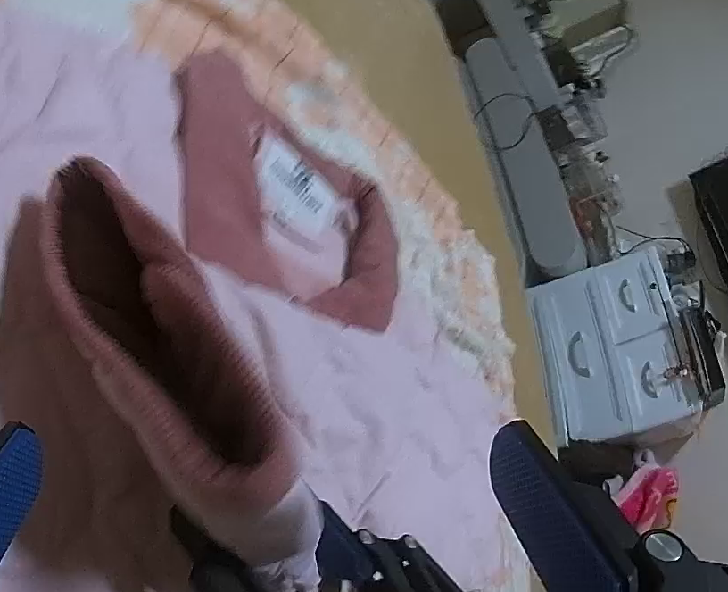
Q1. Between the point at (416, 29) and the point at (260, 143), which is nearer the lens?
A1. point at (260, 143)

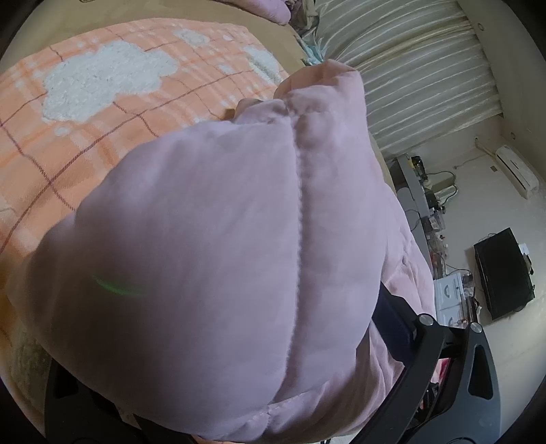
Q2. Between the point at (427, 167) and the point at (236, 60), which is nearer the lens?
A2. point at (236, 60)

